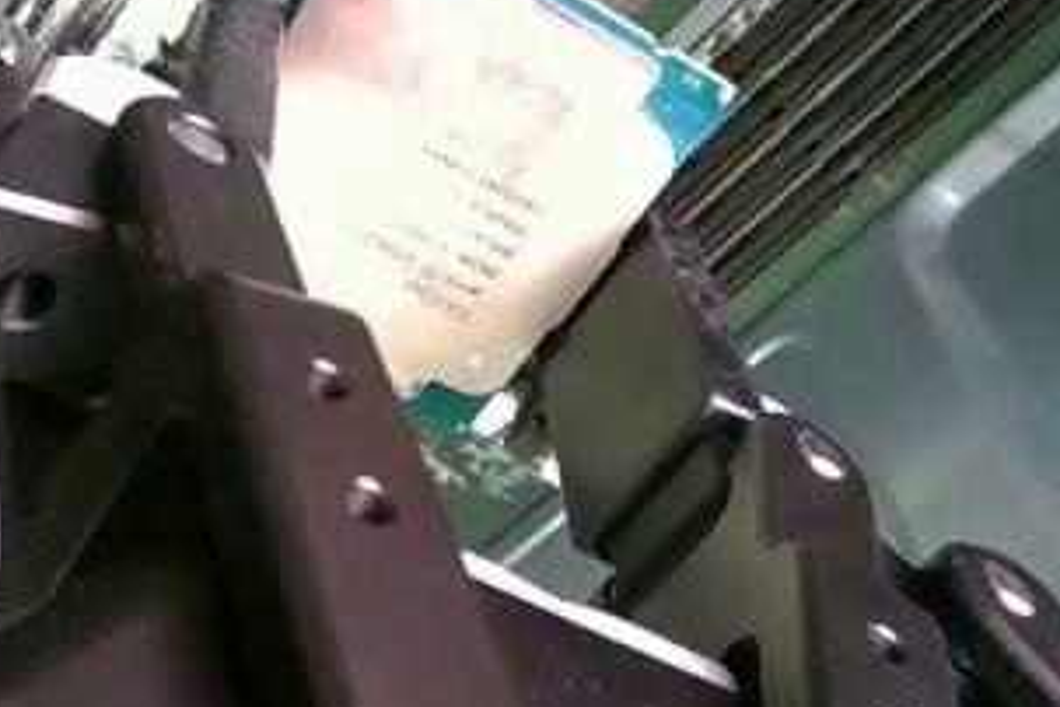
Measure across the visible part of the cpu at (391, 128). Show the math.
True size ≈ 4.4 cm
Edges: (273, 52), (603, 264)
Apparent size = √((603 − 273)² + (264 − 52)²) = 392 px
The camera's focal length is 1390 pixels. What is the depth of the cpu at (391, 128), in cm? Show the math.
Distance = focal length × true size / apparent size = 1390 × 4.4 / 392 = 15.6 cm
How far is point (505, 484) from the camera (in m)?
0.302
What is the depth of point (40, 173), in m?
0.110
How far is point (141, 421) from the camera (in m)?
0.094
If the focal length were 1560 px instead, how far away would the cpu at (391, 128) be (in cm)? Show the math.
Distance = focal length × true size / apparent size = 1560 × 4.4 / 392 = 17.5 cm
